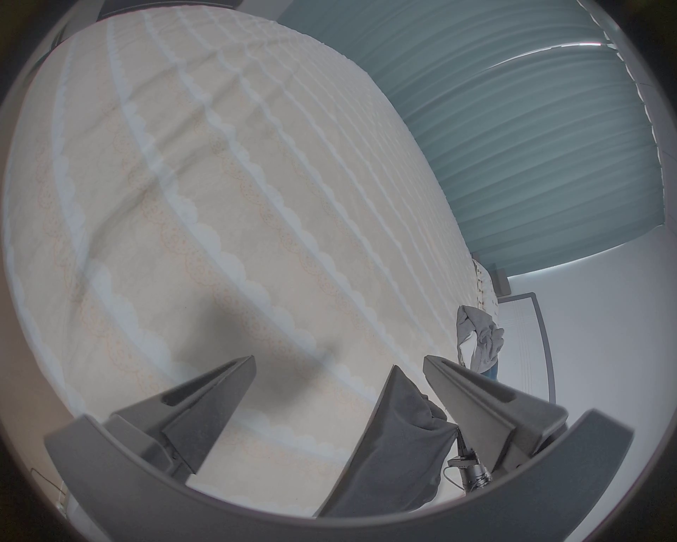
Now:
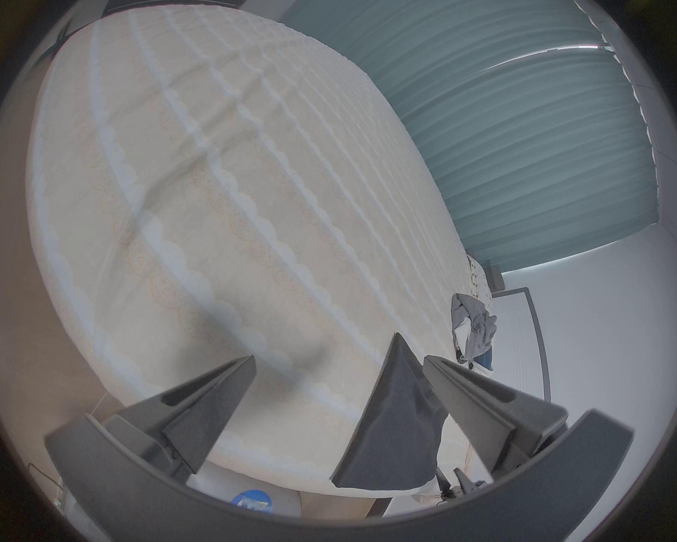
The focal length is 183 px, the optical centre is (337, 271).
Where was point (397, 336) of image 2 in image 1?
[395, 369]
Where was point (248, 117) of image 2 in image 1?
[217, 125]
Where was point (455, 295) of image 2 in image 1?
[461, 308]
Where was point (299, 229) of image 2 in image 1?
[275, 262]
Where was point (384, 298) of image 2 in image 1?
[382, 329]
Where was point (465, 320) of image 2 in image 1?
[472, 334]
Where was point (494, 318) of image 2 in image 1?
[501, 330]
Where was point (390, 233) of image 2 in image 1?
[391, 250]
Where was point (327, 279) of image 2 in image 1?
[311, 320]
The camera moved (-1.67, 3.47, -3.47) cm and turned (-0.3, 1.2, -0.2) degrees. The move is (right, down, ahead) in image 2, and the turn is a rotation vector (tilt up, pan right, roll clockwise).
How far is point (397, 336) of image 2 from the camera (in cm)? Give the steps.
In image 1: (395, 369)
Lens distortion: too large to triangulate
Estimated depth ~ 26.4 cm
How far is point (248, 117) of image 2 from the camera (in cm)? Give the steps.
In image 1: (217, 125)
Lens distortion: too large to triangulate
Estimated depth ~ 16.2 cm
